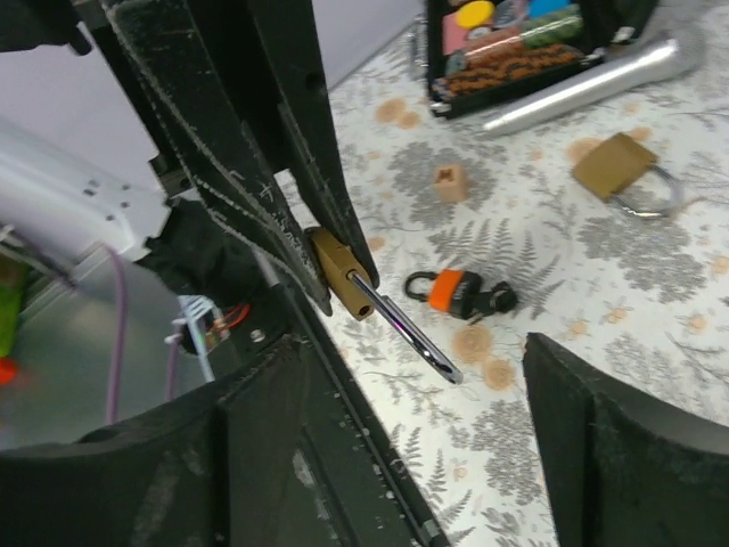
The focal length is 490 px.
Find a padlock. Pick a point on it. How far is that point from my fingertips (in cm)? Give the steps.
Where the fingertips would meet: pixel (415, 339), depth ≈ 14.9 cm
Padlock: pixel (455, 290), depth ≈ 47.4 cm
Ahead = object depth − fingertip depth = 47.4 − 14.9 = 32.5 cm
Right of the fingertips ≈ 3.6 cm
Down from the fingertips ≈ -0.8 cm
Straight-line distance = √(ahead² + right² + down²) = √(32.5² + 3.6² + (-0.8)²) = 32.7 cm
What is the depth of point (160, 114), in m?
0.17
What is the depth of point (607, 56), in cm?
53.9
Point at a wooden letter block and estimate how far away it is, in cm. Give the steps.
Pixel: (448, 177)
Edge pixels: (450, 165), (450, 202)
Size in the image = 202 − 165 = 37 px
Actual size ≈ 4.0 cm
Distance from the camera = focal length × actual size ÷ size in the image = 490 × 4.0 ÷ 37 = 53.0 cm
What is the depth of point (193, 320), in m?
0.62
